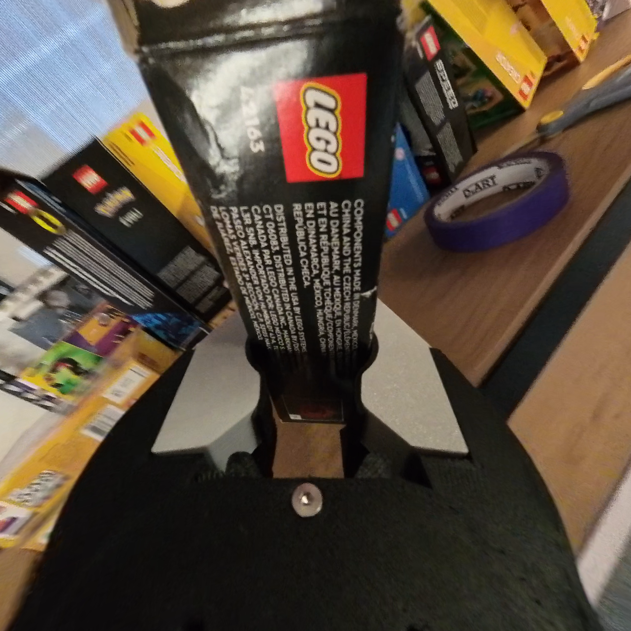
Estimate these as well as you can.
Depth check: is the wooden table at pixel (x=444, y=307) in front of the black toy box at pixel (x=290, y=204) from the camera's point of view? no
From the camera, how far is the spot at (x=159, y=294)? I need it in mm. 324
Can you tell me whether the spot at (x=221, y=265) or the spot at (x=80, y=426) is closer to the camera? spot at (x=221, y=265)
Estimate the camera's range to the spot at (x=576, y=545). I need it in mm. 347
